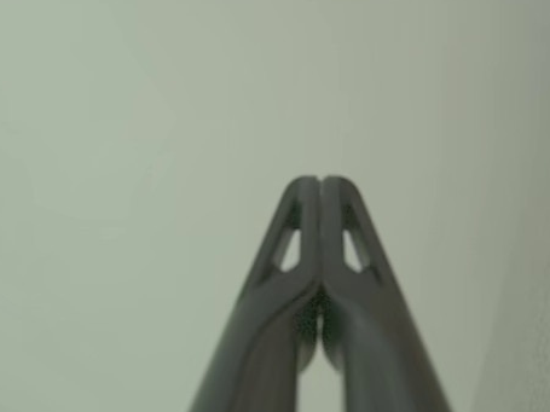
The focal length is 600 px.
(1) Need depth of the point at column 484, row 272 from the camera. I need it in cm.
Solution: 90.2 cm
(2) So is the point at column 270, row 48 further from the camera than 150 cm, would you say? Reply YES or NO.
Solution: NO
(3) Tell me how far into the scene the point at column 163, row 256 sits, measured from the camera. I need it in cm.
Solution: 94.5 cm
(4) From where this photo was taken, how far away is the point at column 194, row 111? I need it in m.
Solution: 0.765 m
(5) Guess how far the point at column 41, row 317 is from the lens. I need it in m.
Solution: 1.071 m
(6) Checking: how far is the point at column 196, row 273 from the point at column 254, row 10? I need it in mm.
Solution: 452 mm
